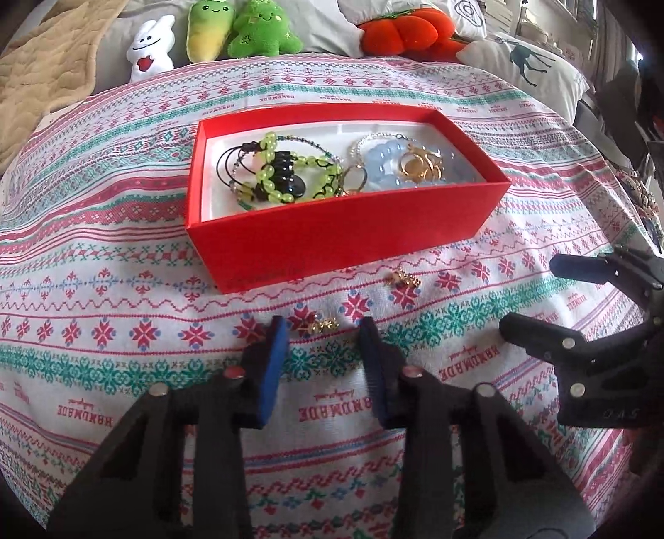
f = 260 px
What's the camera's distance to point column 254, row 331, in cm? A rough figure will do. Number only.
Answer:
12
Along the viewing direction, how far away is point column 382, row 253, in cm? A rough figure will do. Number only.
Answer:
14
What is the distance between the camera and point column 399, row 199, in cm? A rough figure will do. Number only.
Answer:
11
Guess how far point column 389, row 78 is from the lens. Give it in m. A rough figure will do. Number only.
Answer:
0.31
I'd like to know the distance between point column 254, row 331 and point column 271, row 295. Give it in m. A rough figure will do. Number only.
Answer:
0.02
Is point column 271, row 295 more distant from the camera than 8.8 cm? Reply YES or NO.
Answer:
YES.
